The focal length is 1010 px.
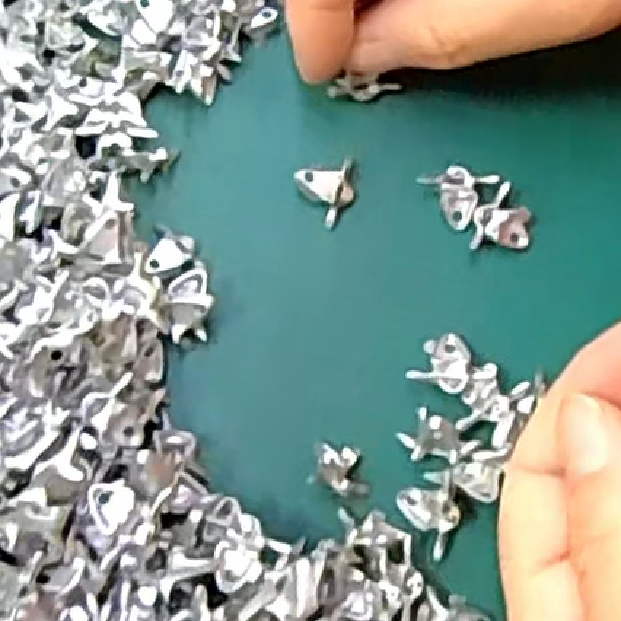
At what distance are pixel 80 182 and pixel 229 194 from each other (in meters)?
0.035

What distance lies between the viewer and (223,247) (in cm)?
23.8

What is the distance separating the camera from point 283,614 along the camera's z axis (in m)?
0.197

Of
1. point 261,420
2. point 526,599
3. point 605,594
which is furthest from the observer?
point 261,420

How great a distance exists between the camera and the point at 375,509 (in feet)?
0.730

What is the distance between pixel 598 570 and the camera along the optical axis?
0.172m

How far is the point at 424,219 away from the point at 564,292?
0.120ft

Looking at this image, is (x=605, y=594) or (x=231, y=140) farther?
(x=231, y=140)

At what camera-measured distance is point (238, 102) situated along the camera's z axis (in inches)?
9.74

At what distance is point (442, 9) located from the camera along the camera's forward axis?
0.212 meters

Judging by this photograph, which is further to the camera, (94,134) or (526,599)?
(94,134)

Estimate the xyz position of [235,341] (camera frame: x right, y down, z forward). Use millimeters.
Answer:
(-17, 7, 233)

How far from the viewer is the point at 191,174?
9.57 inches

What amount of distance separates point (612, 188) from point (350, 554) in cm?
10.7

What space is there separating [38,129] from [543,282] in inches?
4.85

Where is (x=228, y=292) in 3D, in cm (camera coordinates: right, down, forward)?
(-1.9, -0.5, 23.6)

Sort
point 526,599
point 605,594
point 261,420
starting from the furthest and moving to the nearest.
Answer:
point 261,420, point 526,599, point 605,594

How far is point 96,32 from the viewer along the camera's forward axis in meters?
0.249

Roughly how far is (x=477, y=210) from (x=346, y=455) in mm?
64

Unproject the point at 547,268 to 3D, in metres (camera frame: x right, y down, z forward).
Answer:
(0.056, -0.010, 0.237)

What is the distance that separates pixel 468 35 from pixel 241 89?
6.3 cm

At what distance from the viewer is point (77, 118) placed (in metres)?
0.233
